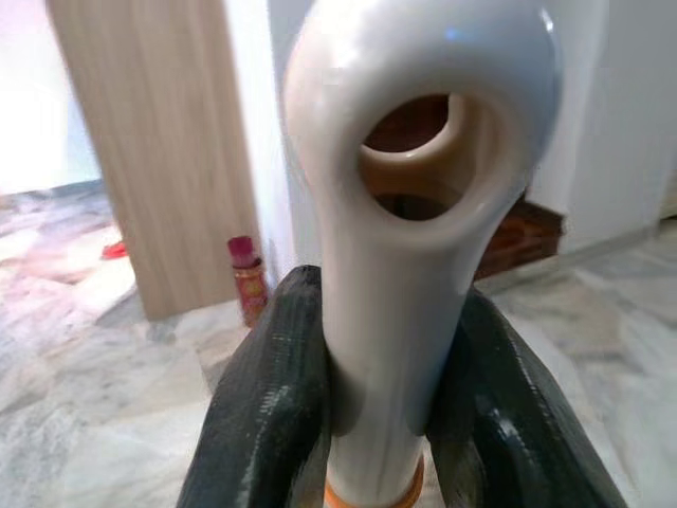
From the lens, pixel (x=78, y=420) is about 108 centimeters away.
Pixel (x=79, y=48) sits 106 centimeters from the camera.
The nearer to the camera, of pixel (x=38, y=435) and pixel (x=386, y=468), is pixel (x=386, y=468).
